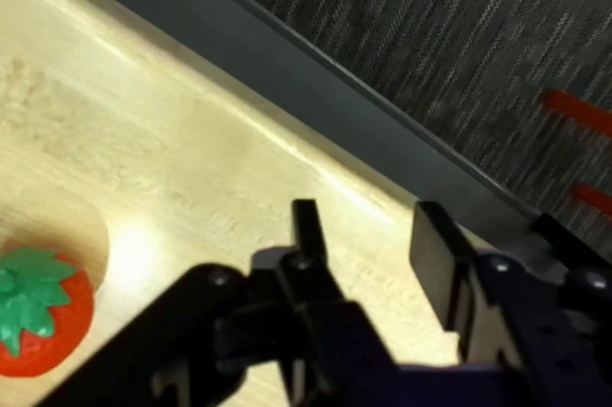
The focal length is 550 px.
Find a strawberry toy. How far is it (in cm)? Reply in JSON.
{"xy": [24, 321], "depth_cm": 17.6}
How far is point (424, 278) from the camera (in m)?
0.162
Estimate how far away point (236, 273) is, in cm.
12.0
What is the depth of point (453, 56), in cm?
123.6
